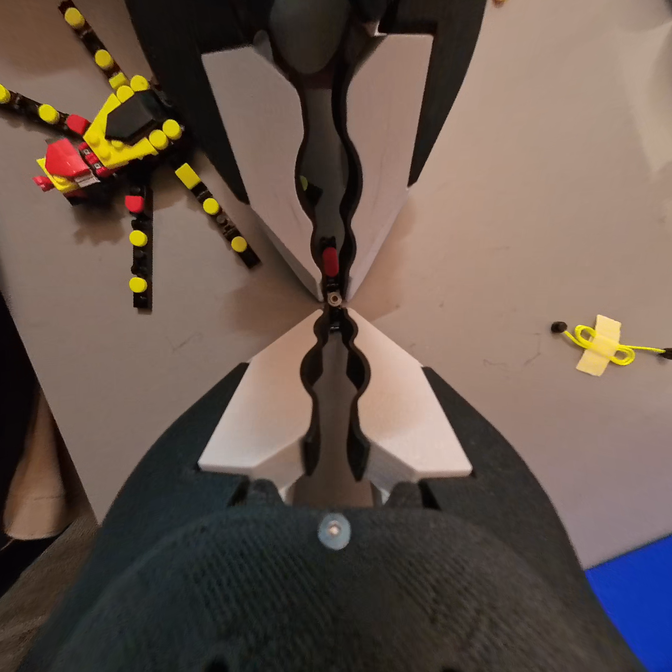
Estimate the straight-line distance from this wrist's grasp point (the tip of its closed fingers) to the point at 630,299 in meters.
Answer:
0.176

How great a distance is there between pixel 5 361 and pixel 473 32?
25.7cm

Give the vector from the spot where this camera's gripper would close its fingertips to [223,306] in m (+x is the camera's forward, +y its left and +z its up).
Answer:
(0.006, 0.063, 0.002)

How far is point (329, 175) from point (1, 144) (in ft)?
0.573

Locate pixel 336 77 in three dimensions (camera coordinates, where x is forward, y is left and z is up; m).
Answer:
(0.091, 0.000, 0.084)

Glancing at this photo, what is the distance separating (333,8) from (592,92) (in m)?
0.170

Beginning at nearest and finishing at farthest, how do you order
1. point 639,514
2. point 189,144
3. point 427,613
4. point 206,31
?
point 427,613, point 206,31, point 189,144, point 639,514

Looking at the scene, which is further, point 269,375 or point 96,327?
point 96,327

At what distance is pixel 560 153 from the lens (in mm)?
162

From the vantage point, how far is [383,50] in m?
0.080

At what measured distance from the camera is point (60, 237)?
153mm

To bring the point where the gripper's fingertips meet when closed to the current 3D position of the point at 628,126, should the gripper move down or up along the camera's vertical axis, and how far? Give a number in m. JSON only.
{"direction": "up", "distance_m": 0.107}

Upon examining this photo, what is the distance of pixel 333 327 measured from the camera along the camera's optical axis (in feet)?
0.518

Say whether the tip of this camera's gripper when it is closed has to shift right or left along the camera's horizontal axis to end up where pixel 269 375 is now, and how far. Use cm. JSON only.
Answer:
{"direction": "left", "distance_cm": 2.1}

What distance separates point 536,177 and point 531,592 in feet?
0.645

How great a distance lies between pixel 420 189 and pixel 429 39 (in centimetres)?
8.4

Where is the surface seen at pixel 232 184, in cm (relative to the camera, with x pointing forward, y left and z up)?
(10.0, 3.7, 5.3)

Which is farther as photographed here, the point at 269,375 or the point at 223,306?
the point at 223,306

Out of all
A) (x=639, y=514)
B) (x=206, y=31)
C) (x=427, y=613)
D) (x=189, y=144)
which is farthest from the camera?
(x=639, y=514)

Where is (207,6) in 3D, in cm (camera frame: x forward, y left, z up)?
(7.0, 3.2, 8.2)

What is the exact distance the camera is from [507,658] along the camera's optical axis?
0.123 feet

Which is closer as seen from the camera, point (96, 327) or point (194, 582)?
point (194, 582)

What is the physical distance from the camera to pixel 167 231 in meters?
0.156

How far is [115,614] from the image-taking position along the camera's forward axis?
41 mm

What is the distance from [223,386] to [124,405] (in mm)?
114

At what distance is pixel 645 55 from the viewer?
0.161m

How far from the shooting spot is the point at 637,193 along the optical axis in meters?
0.165
